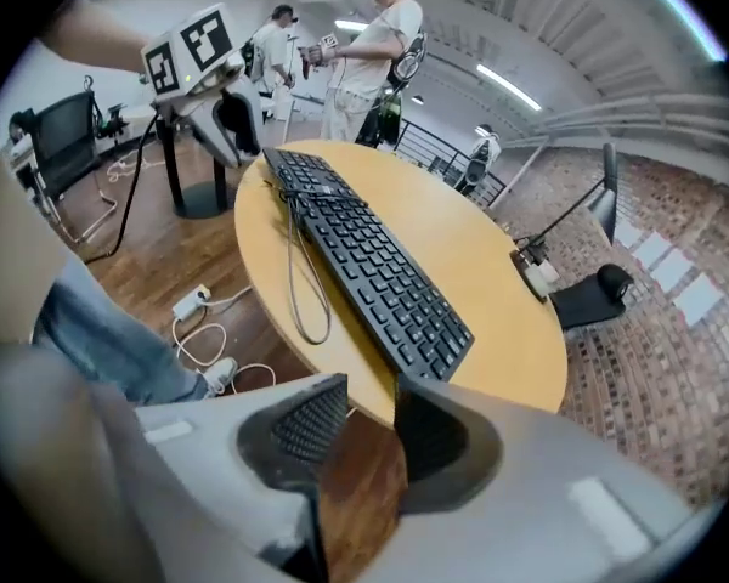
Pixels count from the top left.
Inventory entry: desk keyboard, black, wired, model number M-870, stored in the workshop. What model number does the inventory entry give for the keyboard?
The entry gives the model number as M-870.
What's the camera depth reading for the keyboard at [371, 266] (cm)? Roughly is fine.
19
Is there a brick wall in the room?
Yes, there is a brick wall on the right side.
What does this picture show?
A gripper's jaws face a round wooden table with a black keyboard and its cable on it, in a large room where people are standing in the background.
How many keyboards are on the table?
There is one keyboard on the table.
